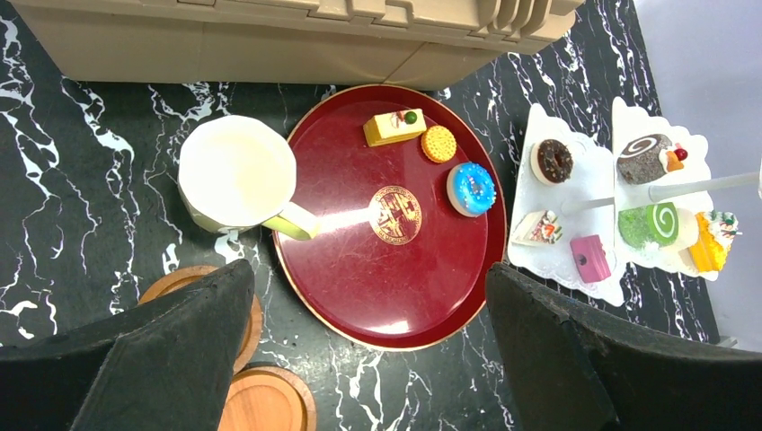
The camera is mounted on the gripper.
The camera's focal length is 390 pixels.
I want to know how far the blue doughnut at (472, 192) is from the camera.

479 mm

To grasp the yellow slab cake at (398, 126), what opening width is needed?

32 mm

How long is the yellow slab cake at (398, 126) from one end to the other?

70 mm

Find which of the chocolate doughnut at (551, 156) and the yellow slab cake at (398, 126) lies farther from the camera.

the chocolate doughnut

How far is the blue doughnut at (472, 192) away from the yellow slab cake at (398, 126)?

126 mm

